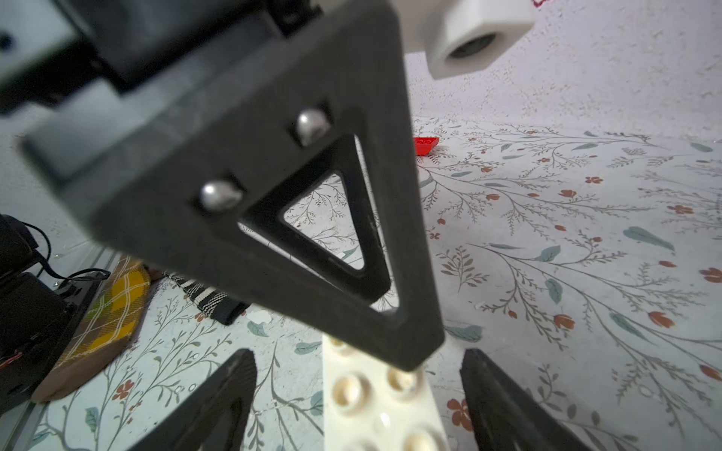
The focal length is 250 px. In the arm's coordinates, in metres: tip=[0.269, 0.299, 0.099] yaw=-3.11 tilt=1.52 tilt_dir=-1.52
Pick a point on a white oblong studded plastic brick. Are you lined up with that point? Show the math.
White oblong studded plastic brick: pixel (349, 392)
Going straight down, the gripper lands: below the picture
Gap right in the picture: about -0.001 m
Gap up in the picture: about -0.016 m (measured parallel to the ground, though from here the point appears above the landing spot)
Picture right, in the arm's axes = (cos(yaw), sin(yaw)) = (cos(-3.11), sin(-3.11)) = (-1.000, -0.032)
Picture up, in the arm's axes = (-sin(yaw), cos(yaw)) = (0.032, -1.000)
Move = gap right * picture right + gap up * picture up = -0.001 * (-1.000, -0.032) + (-0.016) * (0.032, -1.000) = (0.000, 0.016) m
New position = tip + move = (0.269, 0.299) + (0.000, 0.016) = (0.269, 0.315) m
Distance to move = sqrt(0.000^2 + 0.016^2) = 0.016 m
Lined up (within 0.02 m)? 0.016 < 0.02, so yes
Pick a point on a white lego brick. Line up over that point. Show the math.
White lego brick: pixel (379, 406)
Going straight down, the gripper lands: below the picture
Gap right in the picture: about 0.008 m
Gap up in the picture: about -0.019 m (measured parallel to the ground, though from here the point appears above the landing spot)
Picture right, in the arm's axes = (cos(yaw), sin(yaw)) = (cos(-3.11), sin(-3.11)) = (-1.000, -0.032)
Picture up, in the arm's axes = (-sin(yaw), cos(yaw)) = (0.032, -1.000)
Move = gap right * picture right + gap up * picture up = 0.008 * (-1.000, -0.032) + (-0.019) * (0.032, -1.000) = (-0.009, 0.019) m
New position = tip + move = (0.269, 0.299) + (-0.009, 0.019) = (0.260, 0.318) m
Distance to move = sqrt((-0.009)^2 + 0.019^2) = 0.021 m
Lined up before the move (within 0.02 m)? 0.021 >= 0.02, so no
